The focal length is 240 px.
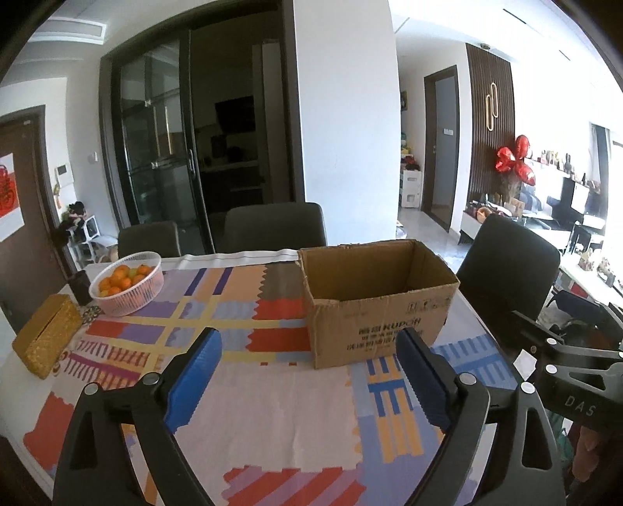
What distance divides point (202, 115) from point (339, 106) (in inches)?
108.02

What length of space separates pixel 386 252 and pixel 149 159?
5.958ft

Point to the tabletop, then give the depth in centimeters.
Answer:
(272, 389), 34.3 centimeters

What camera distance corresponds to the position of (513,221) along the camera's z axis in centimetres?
61.8

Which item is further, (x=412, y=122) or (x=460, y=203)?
(x=412, y=122)

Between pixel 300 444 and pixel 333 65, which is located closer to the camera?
pixel 300 444

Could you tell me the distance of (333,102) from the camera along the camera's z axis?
1.139 m

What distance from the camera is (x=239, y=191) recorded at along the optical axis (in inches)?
127.18

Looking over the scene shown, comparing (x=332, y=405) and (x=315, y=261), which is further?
(x=315, y=261)

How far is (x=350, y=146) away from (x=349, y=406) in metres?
1.338

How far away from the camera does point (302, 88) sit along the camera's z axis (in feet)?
3.581

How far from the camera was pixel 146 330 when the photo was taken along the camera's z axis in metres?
0.454

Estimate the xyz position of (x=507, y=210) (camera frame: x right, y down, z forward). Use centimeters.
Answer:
(210.5, -57.7, 184.3)

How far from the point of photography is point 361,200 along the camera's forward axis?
144.4 centimetres

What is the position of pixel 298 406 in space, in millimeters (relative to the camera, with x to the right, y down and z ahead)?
(-15, 213, 316)

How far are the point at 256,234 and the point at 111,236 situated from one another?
1.685 metres

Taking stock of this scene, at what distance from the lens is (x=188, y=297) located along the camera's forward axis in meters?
0.565

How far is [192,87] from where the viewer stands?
1.173 meters

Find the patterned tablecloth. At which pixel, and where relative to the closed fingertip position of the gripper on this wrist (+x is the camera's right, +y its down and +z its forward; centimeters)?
(272, 408), offset (-5.4, 18.3, 18.2)
